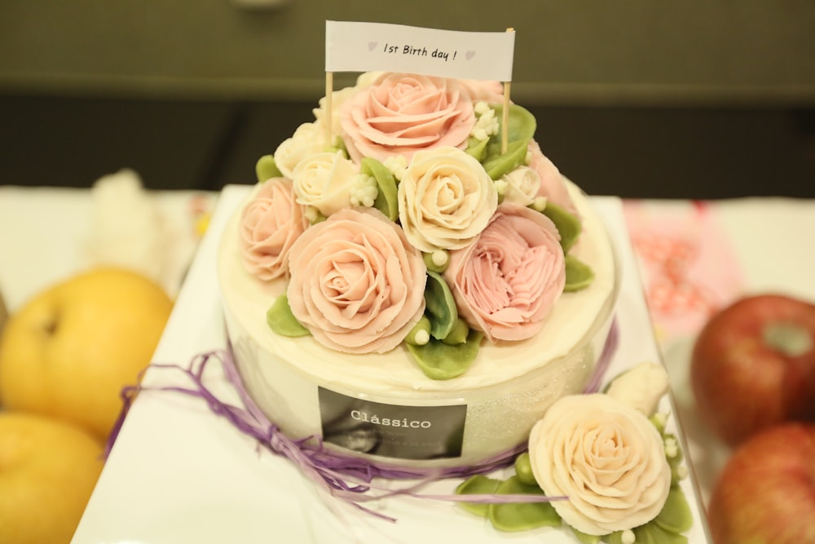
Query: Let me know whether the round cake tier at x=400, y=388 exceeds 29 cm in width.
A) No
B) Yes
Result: A) No
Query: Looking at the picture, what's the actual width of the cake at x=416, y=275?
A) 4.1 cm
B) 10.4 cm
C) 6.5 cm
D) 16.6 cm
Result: D) 16.6 cm
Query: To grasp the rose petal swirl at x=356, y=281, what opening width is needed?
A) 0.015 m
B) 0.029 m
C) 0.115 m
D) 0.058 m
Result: D) 0.058 m
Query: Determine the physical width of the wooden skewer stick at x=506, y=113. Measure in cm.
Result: 0.2 cm
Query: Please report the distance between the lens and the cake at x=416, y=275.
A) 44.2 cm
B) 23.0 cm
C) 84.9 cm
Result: A) 44.2 cm
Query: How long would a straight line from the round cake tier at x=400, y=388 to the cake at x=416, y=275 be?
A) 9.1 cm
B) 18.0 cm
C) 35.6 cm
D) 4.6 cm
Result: D) 4.6 cm
